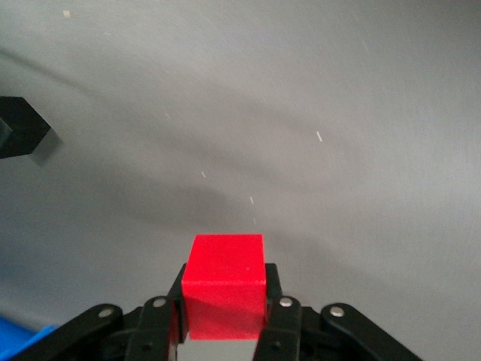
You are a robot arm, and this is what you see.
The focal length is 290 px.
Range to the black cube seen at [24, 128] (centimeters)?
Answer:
I'd say 23.2 cm.
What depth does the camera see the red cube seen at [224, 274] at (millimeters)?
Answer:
The camera is 121 mm from the red cube seen at [224, 274].
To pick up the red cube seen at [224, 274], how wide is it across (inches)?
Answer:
About 1.3 in, judging by the image.
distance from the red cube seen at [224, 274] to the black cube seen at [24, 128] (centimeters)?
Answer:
About 21.8 cm, straight-line.
